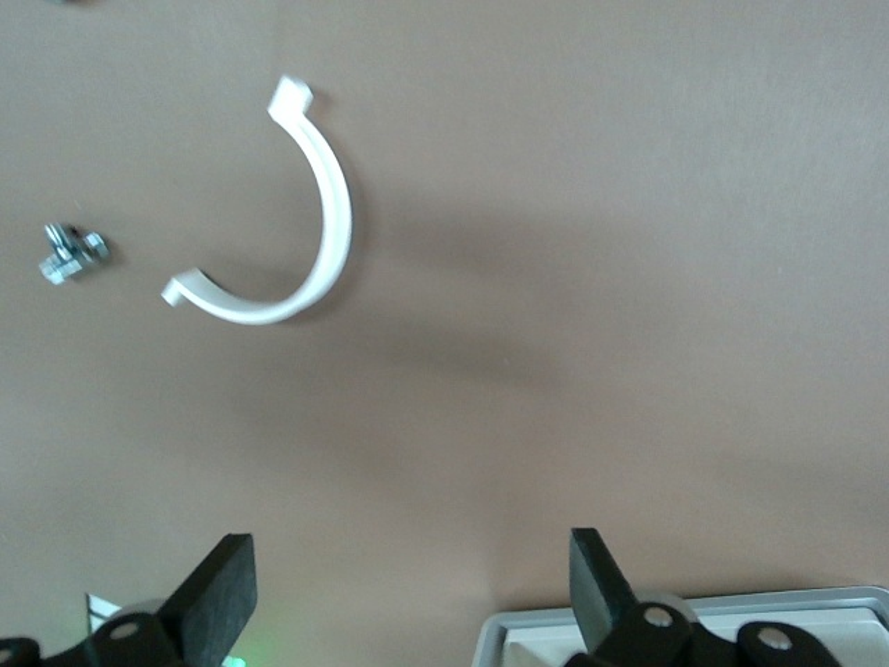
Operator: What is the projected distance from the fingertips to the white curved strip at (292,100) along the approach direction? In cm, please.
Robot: 20.2 cm
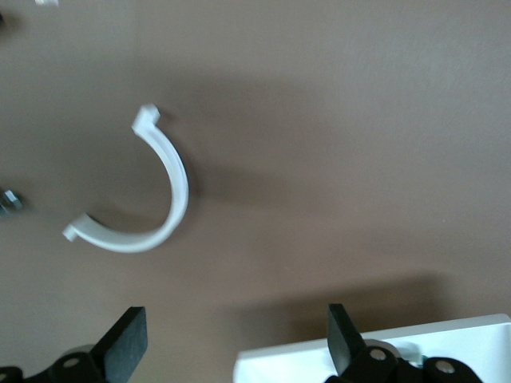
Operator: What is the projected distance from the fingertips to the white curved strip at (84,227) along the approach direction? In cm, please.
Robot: 19.9 cm
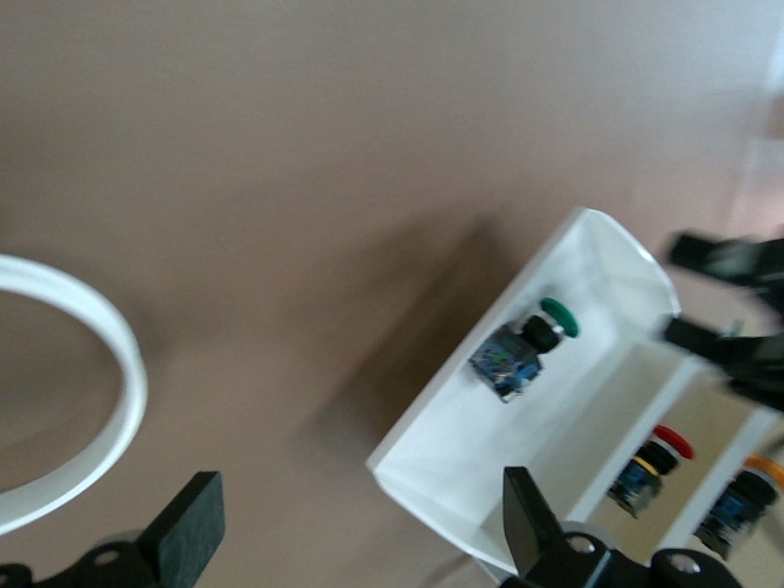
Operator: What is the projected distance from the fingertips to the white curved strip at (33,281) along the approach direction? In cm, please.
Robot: 7.2 cm
